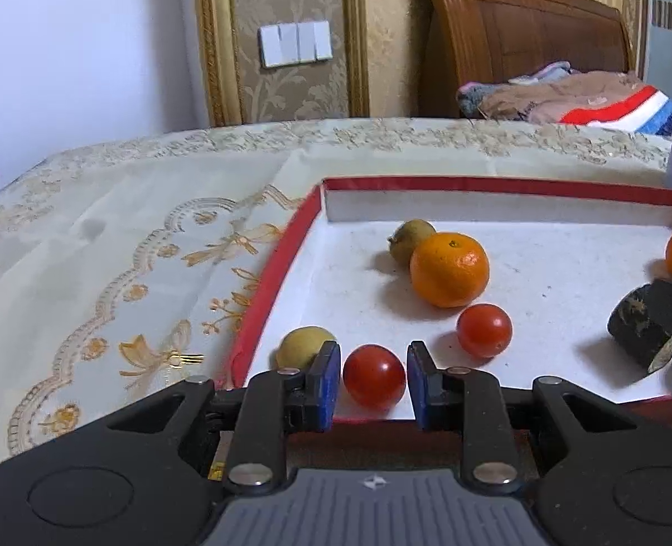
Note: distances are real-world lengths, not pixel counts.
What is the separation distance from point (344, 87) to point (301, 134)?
0.527 meters

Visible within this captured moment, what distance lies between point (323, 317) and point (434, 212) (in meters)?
0.126

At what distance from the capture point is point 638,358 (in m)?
0.161

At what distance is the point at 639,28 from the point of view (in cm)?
204.6

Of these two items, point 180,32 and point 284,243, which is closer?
point 284,243

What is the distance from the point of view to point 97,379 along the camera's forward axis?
0.203 meters

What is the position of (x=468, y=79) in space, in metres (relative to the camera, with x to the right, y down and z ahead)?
(0.369, -0.550, 1.053)

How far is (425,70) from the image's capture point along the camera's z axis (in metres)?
1.114

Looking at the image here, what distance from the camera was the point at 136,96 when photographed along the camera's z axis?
0.766 meters

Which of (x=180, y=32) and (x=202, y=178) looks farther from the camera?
(x=180, y=32)

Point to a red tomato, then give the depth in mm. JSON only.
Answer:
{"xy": [375, 377], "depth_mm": 155}

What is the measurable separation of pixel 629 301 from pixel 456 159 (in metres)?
0.281

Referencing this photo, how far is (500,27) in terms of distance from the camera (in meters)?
1.120

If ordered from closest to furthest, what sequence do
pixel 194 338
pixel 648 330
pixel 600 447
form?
pixel 600 447 → pixel 648 330 → pixel 194 338

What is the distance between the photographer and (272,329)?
20.4 centimetres

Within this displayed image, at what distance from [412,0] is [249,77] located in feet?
1.894

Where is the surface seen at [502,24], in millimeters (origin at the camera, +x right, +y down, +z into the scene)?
(539, -824, 1124)

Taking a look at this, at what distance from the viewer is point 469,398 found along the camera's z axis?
8.7 cm
